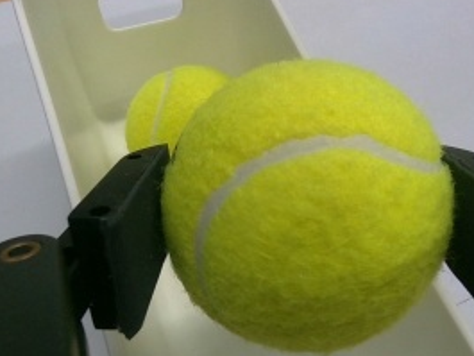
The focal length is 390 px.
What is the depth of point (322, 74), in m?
0.08
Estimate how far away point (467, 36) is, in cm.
30.1
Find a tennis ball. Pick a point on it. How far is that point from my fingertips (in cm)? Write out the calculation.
Where the fingertips would meet: at (292, 189), depth ≈ 10.8 cm
Tennis ball: at (308, 186), depth ≈ 7.4 cm
Ahead = object depth − fingertip depth = 7.4 − 10.8 = -3.4 cm
Right of the fingertips ≈ 0.2 cm
Down from the fingertips ≈ 0.1 cm
Straight-line distance = √(ahead² + right² + down²) = √((-3.4)² + 0.2² + 0.1²) = 3.4 cm
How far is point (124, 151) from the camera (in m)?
0.23
